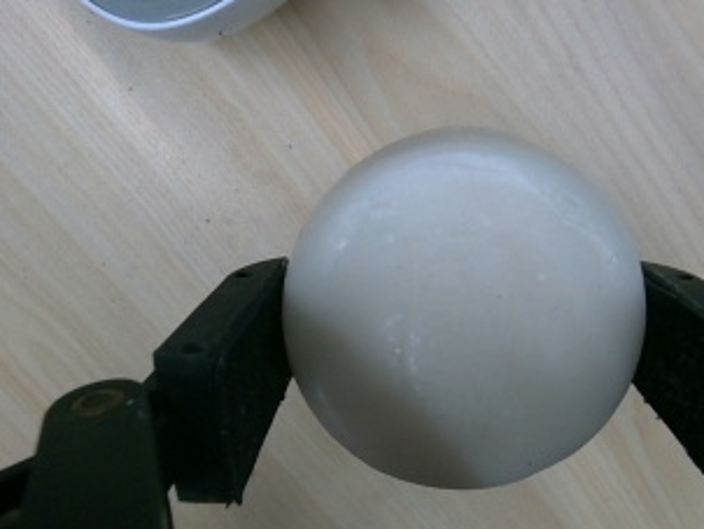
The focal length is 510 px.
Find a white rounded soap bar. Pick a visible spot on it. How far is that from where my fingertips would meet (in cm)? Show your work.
Where the fingertips would meet: at (454, 290), depth: about 11.2 cm
White rounded soap bar: at (465, 287), depth: about 7.5 cm
Ahead = object depth - fingertip depth = 7.5 - 11.2 = -3.7 cm
Right of the fingertips: about -0.1 cm
Down from the fingertips: about -0.3 cm
Distance = sqrt(ahead^2 + right^2 + down^2) = sqrt((-3.7)^2 + (-0.1)^2 + (-0.3)^2) = 3.7 cm
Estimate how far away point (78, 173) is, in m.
0.19
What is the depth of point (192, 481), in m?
0.07
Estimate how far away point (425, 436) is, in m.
0.08
